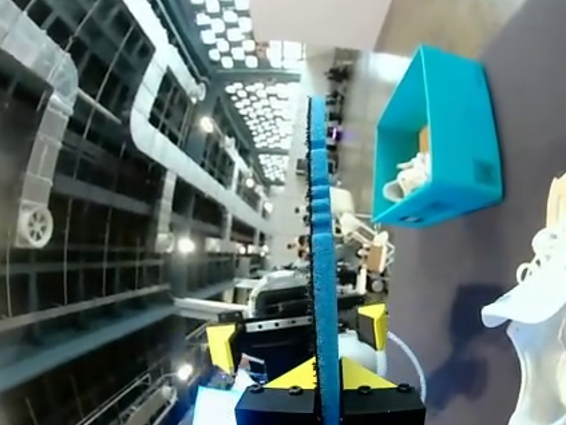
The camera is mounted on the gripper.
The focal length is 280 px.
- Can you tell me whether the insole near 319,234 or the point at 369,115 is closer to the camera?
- the insole near 319,234
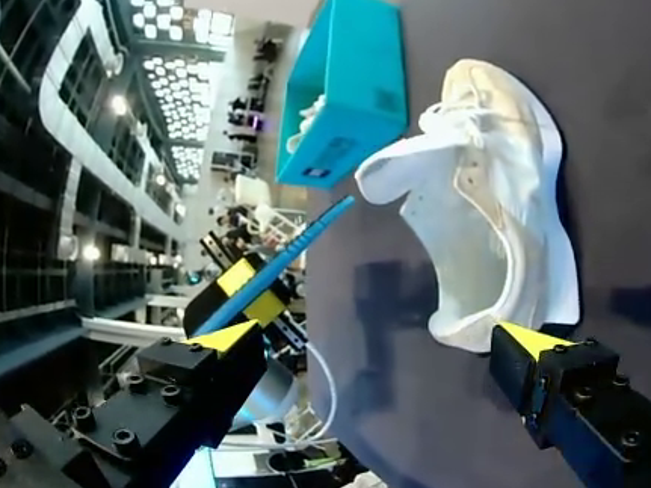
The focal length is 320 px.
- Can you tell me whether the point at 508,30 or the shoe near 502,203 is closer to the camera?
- the shoe near 502,203
